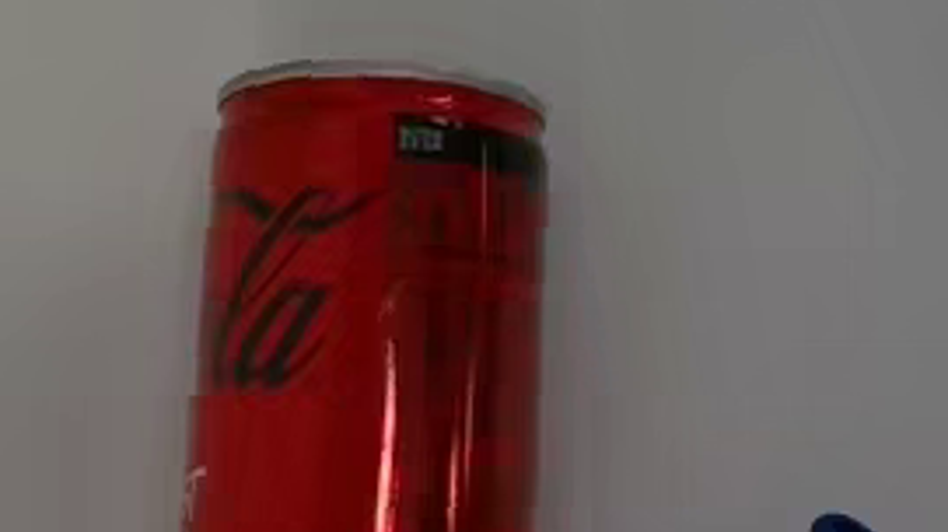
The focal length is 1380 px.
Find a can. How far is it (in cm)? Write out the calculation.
Position in the image: (362, 435)
Edges: (189, 446), (538, 462)
Span in the image = √((538 − 189)² + (462 − 446)²) = 349 px
Real span ≈ 5.1 cm
Depth = focal length × real span / span in the image = 1380 × 5.1 / 349 = 20.2 cm
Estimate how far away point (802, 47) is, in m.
0.235
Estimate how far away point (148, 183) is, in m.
0.249
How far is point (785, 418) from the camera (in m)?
0.222
